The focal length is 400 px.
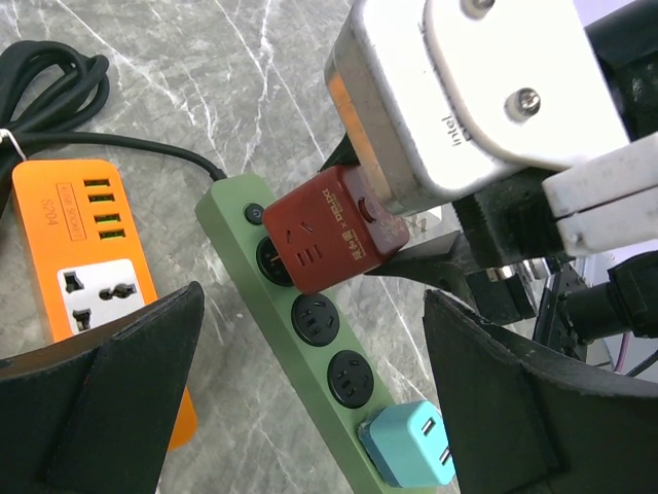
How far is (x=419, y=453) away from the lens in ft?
0.70

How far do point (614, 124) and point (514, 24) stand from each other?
0.03m

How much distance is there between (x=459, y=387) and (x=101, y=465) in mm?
88

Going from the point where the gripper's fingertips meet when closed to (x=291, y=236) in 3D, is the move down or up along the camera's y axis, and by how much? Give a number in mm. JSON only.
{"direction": "up", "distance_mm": 25}

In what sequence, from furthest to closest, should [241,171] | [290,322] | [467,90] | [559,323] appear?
[559,323]
[241,171]
[290,322]
[467,90]

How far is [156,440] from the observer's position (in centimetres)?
11.2

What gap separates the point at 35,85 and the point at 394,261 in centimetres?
24.9

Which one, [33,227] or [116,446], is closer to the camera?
[116,446]

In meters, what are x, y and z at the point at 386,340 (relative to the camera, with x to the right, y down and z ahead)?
(0.048, 0.075, 0.333)

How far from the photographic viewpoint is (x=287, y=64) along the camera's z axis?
16.17 inches

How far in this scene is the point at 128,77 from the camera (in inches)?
11.56

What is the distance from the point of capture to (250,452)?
0.24 meters

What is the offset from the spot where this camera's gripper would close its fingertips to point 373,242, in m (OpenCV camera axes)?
(0.029, -0.021, 0.056)

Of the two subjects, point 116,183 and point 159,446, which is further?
point 116,183

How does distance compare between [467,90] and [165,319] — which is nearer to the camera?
[467,90]

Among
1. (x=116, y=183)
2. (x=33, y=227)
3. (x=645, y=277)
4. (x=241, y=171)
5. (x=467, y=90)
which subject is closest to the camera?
(x=467, y=90)

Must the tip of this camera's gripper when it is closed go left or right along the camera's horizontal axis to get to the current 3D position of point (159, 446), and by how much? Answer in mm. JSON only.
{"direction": "left", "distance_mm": 42}

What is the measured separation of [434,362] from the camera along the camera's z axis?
0.13 metres

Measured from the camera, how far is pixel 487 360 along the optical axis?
0.09m

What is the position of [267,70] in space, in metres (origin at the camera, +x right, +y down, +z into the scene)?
(-0.058, -0.174, 0.388)

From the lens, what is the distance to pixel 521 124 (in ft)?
0.23

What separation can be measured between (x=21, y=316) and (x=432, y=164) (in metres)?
0.22

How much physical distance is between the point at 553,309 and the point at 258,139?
0.42m

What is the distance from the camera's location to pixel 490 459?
3.42 inches

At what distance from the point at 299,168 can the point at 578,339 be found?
40.9 cm

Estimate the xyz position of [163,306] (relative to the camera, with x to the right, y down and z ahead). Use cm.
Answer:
(-4.9, 1.7, 12.0)

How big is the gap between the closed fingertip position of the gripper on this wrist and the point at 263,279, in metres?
0.11
